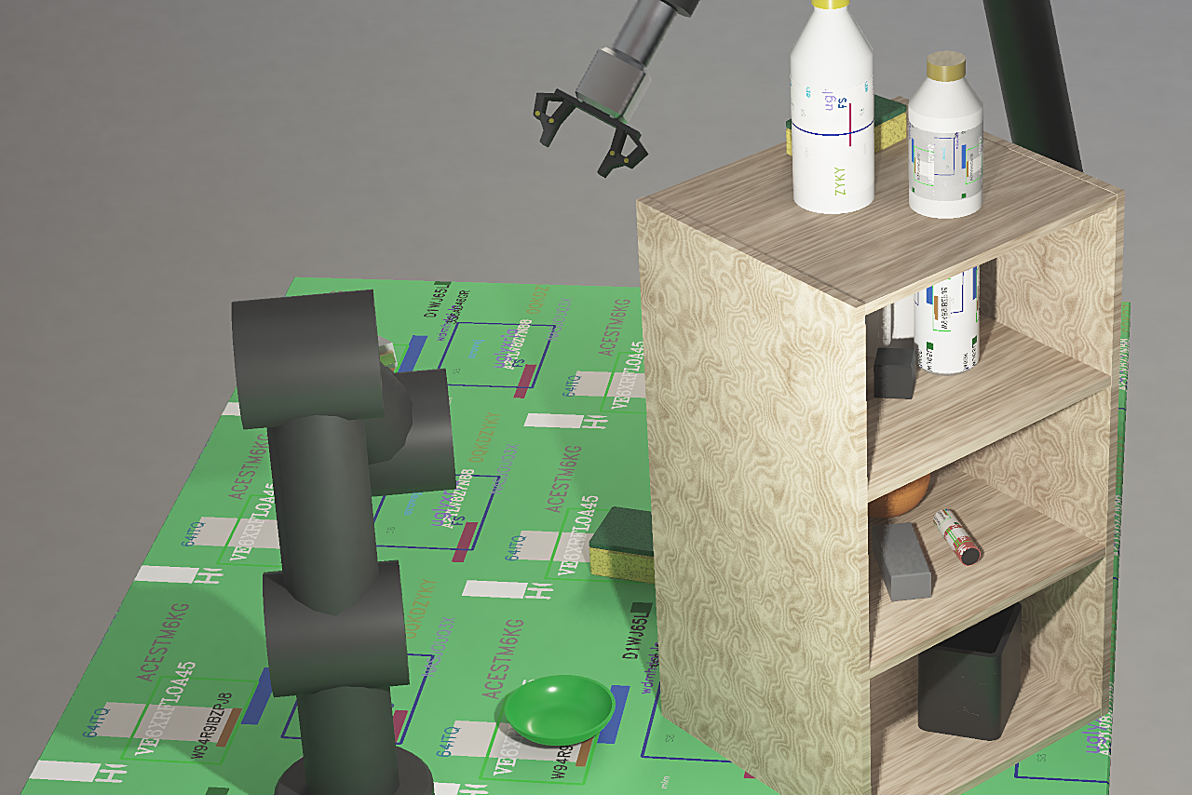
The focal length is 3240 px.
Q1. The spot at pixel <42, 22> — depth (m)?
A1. Approx. 6.63 m

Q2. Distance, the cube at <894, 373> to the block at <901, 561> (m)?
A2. Approx. 0.16 m

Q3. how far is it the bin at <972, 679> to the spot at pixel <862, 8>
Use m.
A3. Approx. 3.87 m

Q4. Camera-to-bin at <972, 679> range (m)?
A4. Approx. 2.74 m

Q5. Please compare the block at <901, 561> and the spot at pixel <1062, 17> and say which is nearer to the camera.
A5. The block at <901, 561>

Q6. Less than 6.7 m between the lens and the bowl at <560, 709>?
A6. Yes

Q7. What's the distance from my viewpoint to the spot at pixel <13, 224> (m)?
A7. Approx. 5.80 m

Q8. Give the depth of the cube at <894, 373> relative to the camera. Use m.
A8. Approx. 2.61 m

